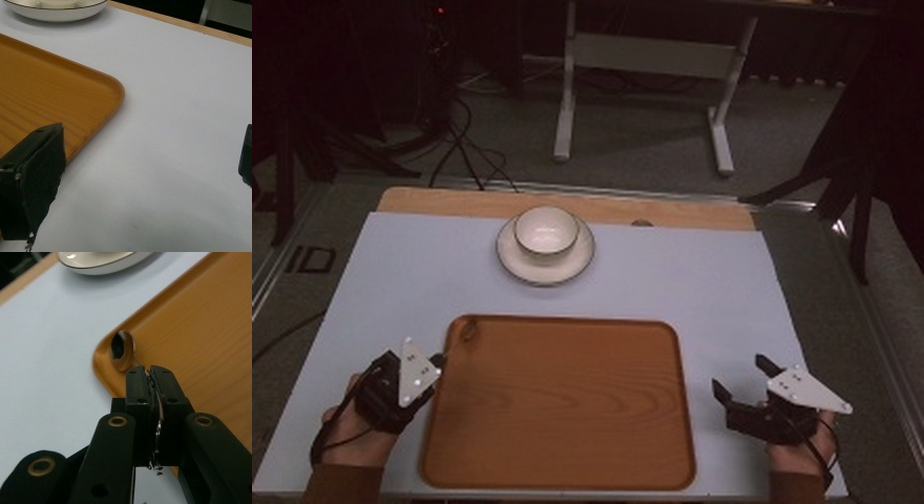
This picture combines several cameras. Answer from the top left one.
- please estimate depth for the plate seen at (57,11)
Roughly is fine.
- ~32 centimetres.
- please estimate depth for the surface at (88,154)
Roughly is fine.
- ~19 centimetres.
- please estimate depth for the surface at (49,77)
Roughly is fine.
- ~25 centimetres.
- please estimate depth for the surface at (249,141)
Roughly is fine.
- ~9 centimetres.
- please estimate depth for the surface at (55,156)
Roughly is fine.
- ~8 centimetres.
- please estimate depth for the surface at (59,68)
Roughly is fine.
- ~26 centimetres.
